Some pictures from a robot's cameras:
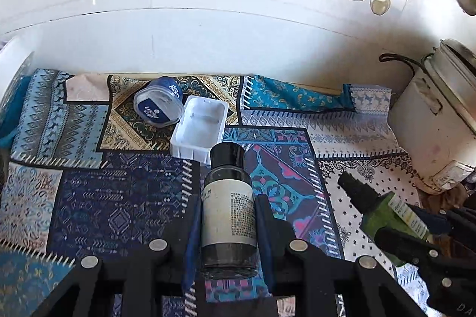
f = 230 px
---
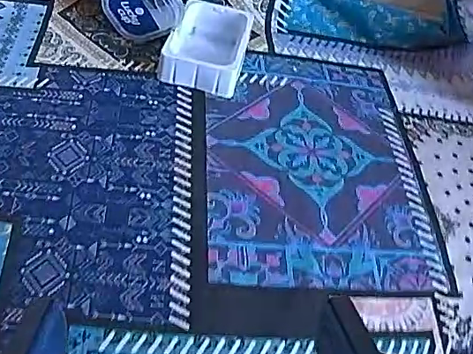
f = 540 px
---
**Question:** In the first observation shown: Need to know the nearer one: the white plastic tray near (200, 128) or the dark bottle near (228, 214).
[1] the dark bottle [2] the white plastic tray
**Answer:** [1]

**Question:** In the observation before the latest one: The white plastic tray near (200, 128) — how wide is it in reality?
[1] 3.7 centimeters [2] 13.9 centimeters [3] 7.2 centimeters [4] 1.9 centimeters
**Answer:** [3]

